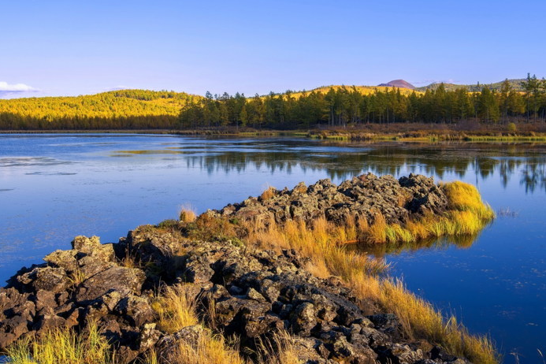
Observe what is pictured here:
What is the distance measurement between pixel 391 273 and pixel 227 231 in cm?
396

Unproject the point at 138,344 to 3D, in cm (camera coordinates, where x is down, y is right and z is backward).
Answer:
(194, -159, -643)

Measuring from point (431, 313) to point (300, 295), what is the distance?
6.72ft

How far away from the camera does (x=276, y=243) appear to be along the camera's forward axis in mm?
11955

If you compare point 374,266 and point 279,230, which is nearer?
point 374,266

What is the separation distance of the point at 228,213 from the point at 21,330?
23.8 feet

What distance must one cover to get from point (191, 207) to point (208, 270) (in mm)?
9405

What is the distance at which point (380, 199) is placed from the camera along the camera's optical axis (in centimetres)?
1641

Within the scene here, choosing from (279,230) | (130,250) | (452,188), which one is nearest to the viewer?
(130,250)

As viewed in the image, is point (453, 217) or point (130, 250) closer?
point (130, 250)

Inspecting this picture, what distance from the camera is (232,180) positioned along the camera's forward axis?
89.2 ft

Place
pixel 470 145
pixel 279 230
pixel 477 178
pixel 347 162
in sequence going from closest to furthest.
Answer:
pixel 279 230 < pixel 477 178 < pixel 347 162 < pixel 470 145

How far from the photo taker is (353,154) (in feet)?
143

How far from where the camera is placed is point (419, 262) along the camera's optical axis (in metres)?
12.1

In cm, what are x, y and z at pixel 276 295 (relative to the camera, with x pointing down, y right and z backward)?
(162, 7, -751)

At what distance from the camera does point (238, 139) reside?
7856 cm

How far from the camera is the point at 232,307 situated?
23.2 ft

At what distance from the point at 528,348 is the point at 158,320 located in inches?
204

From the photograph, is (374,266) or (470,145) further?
(470,145)

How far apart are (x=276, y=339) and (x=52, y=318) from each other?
3279 mm

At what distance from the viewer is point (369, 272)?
10913 mm

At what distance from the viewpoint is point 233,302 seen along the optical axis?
715 centimetres

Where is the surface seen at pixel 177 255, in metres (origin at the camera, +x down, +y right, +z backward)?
(1.38, -1.76, -9.96)
